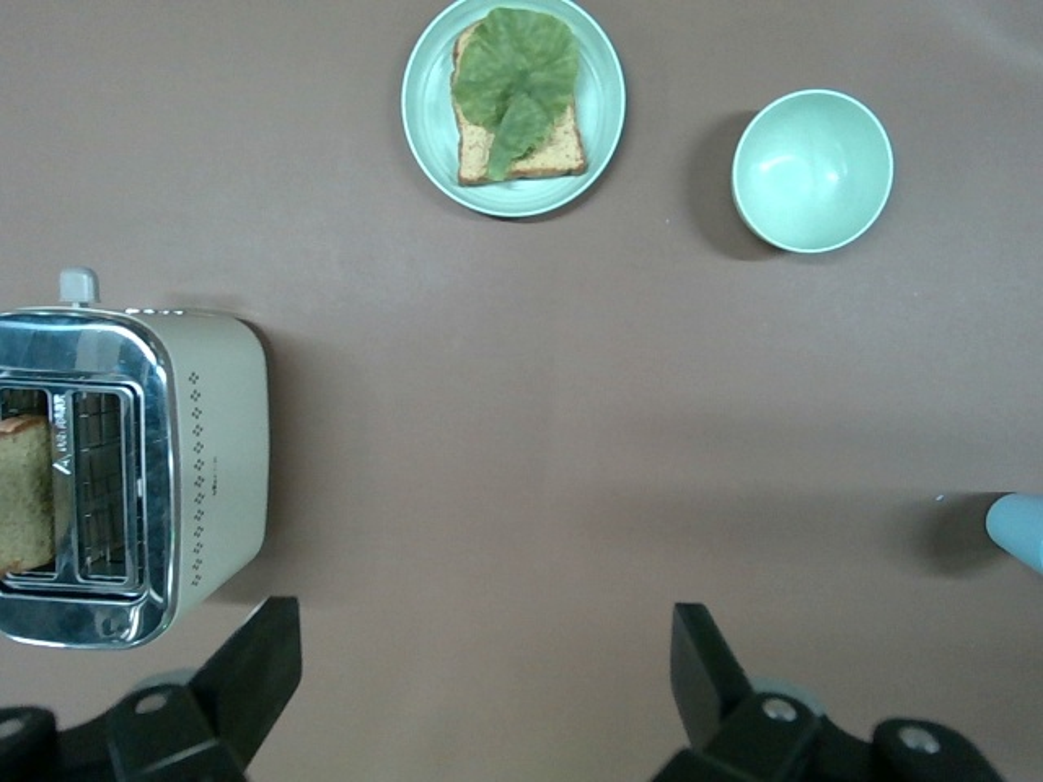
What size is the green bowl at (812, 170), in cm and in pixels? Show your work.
Real size ≈ 13.4 cm
Edges: (812, 90), (812, 251)
Apparent size = 251 - 90 = 161 px
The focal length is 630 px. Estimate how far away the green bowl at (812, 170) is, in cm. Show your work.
Distance from the camera = focal length · real size / apparent size = 630 · 13.4 / 161 = 52.4 cm
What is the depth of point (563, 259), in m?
0.598
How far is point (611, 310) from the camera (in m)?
0.602
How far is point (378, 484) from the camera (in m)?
0.627
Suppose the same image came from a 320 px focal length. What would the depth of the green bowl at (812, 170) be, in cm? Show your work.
Distance from the camera = focal length · real size / apparent size = 320 · 13.4 / 161 = 26.6 cm
